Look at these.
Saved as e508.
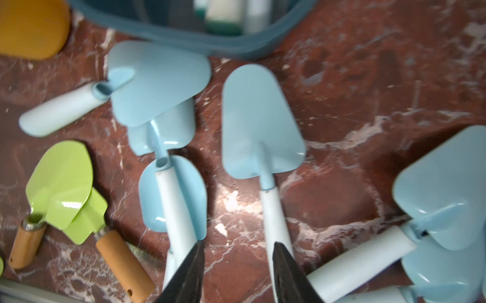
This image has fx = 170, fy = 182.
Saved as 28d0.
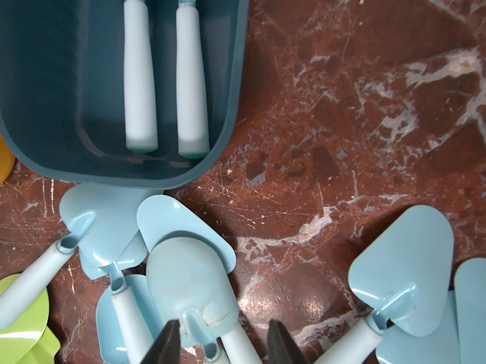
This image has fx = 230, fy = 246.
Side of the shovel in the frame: right.
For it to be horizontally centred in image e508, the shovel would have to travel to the right.
